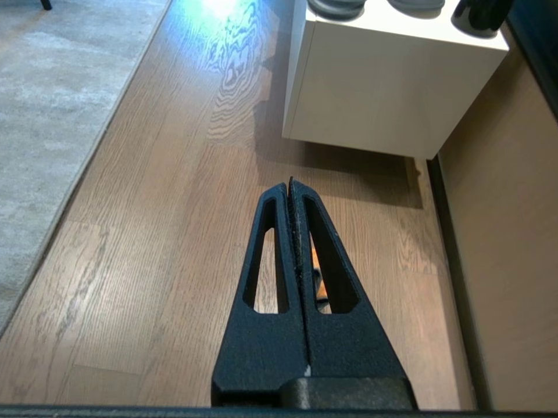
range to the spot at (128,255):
0.793 meters
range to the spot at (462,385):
0.748 meters
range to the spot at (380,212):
0.973 meters
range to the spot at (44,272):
0.743 meters
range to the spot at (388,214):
0.975 meters
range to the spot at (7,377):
0.628 meters
